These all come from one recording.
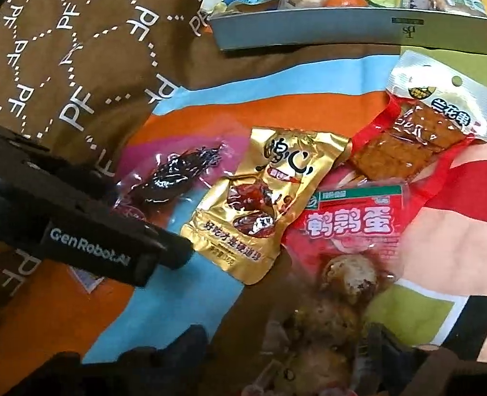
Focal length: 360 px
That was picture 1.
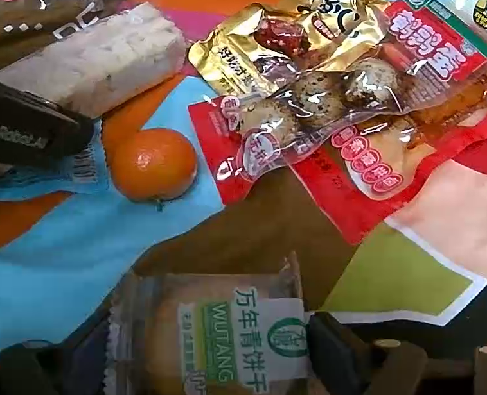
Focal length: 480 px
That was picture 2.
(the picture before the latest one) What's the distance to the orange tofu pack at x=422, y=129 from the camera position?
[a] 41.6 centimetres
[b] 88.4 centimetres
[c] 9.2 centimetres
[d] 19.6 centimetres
[d] 19.6 centimetres
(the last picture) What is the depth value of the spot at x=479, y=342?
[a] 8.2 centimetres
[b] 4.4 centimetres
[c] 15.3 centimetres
[c] 15.3 centimetres
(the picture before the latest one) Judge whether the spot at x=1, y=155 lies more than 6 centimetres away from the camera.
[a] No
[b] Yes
[b] Yes
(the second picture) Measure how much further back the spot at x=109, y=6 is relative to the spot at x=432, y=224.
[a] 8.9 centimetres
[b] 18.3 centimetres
[a] 8.9 centimetres
